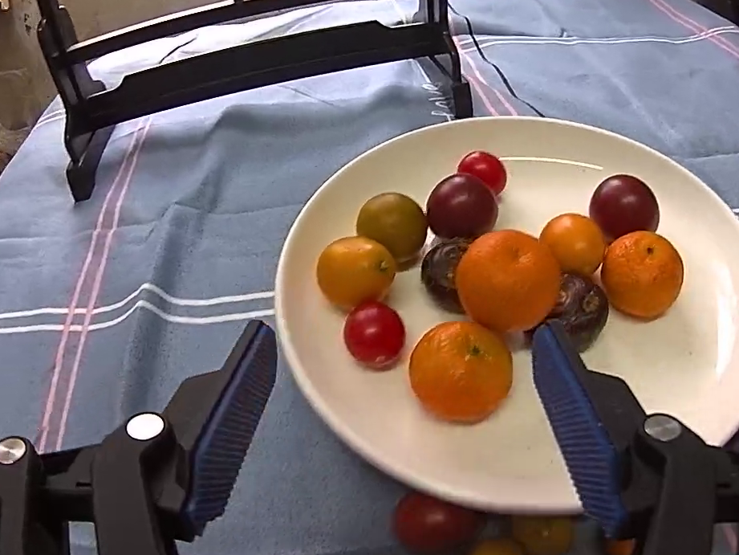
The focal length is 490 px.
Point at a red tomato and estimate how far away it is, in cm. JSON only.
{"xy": [371, 329], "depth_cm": 21.1}
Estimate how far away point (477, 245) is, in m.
0.208
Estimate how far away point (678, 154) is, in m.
0.350
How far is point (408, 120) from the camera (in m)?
0.408
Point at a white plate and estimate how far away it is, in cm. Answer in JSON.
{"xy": [697, 365], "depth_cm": 20.1}
